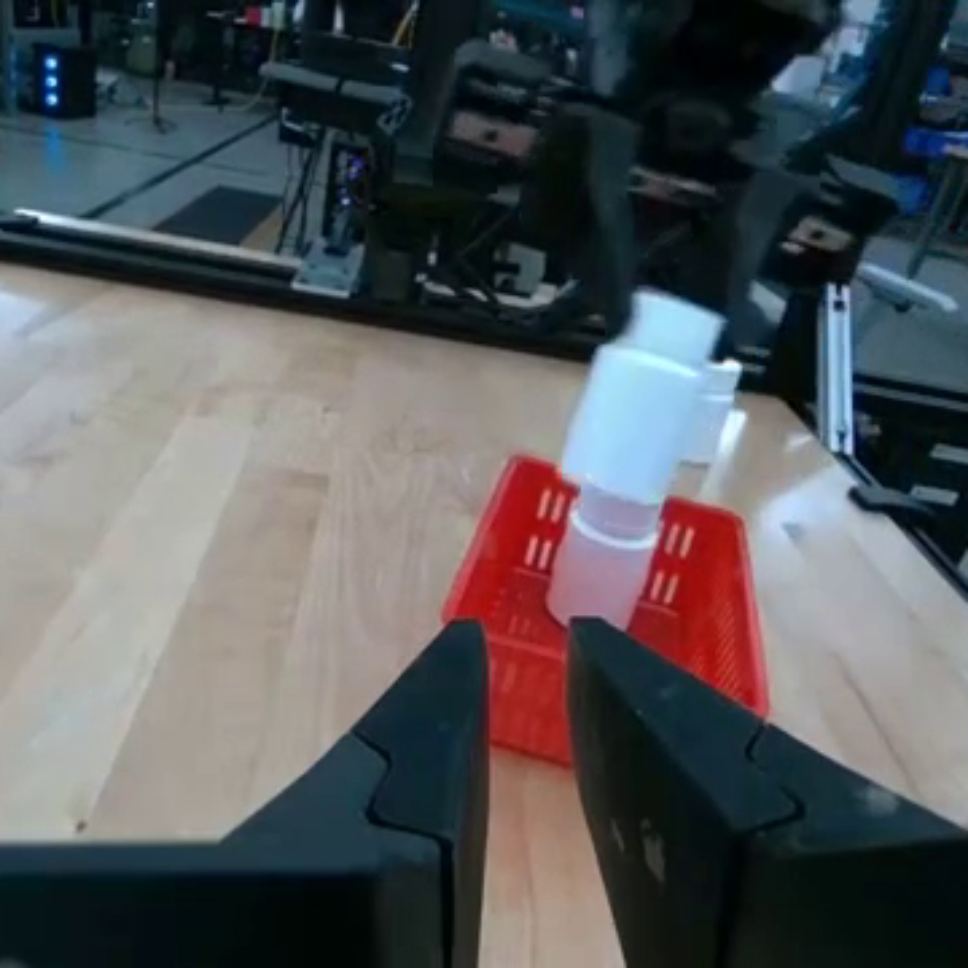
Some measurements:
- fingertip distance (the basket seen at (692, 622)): 0.308 meters.
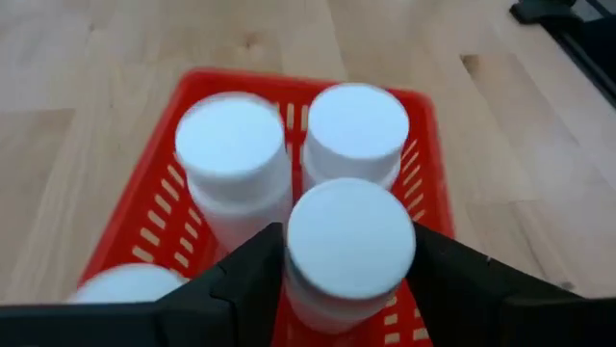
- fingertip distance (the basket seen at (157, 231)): 0.070 meters.
